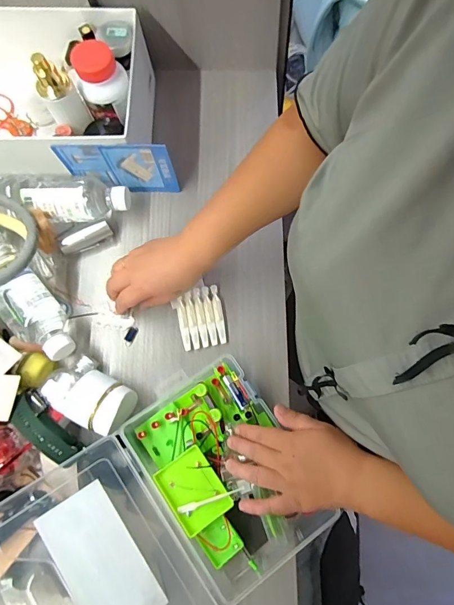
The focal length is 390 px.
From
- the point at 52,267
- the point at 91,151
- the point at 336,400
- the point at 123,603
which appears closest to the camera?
the point at 336,400

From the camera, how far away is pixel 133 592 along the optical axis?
41.8 cm

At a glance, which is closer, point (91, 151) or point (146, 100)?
point (91, 151)

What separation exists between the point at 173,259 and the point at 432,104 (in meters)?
0.330

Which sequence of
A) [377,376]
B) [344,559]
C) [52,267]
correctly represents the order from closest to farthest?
[377,376] < [52,267] < [344,559]

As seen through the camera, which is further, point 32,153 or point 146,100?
point 146,100

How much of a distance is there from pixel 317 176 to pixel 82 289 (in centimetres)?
40.2

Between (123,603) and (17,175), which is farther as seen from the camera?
(17,175)

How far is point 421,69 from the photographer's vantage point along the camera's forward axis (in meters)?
0.198

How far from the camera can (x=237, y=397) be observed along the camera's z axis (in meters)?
0.487

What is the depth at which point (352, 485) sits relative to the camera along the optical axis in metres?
0.377

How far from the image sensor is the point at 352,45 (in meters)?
0.290

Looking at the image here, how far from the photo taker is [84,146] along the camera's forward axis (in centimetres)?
51.0

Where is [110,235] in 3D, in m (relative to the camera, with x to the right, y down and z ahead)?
(-0.159, -0.092, 0.574)

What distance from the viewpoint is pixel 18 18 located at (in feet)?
1.886

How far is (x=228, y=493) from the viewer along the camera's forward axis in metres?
0.440

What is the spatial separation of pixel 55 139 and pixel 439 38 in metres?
0.444

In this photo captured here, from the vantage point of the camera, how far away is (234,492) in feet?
1.445

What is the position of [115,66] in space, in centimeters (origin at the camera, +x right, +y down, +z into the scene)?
(-13.9, -30.0, 53.0)

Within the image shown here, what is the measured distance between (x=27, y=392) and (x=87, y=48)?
429mm

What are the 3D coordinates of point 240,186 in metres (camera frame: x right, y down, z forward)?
(0.016, -0.123, 0.428)

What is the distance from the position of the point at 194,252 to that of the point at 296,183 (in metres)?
0.139

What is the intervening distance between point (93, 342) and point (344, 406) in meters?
0.351
